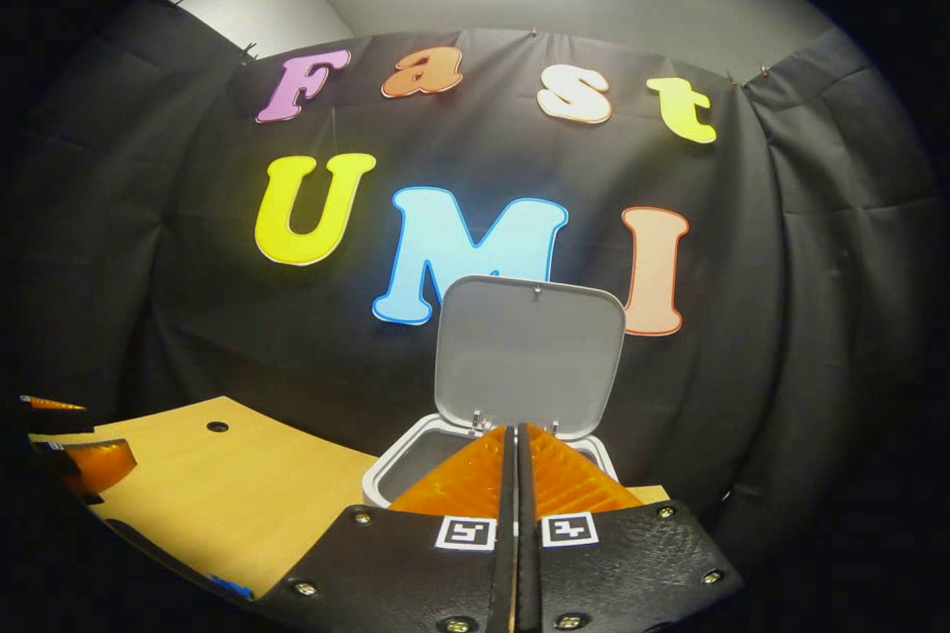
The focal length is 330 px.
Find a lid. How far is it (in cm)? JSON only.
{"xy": [531, 332], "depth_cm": 32.0}
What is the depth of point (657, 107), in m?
0.65
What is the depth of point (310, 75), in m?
0.55
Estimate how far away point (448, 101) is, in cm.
62.2
